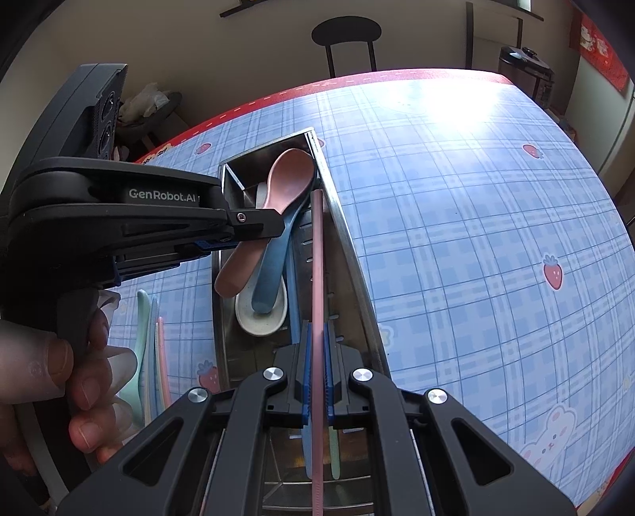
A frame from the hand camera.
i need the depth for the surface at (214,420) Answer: 0.064 m
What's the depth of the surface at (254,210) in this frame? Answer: 0.134 m
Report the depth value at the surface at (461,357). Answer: 0.134 m
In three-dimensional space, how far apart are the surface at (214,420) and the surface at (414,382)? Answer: 0.124 m
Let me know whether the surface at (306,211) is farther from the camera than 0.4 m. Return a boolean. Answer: False
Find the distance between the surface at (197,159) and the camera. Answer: 0.307 m
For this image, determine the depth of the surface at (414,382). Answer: 0.136 m
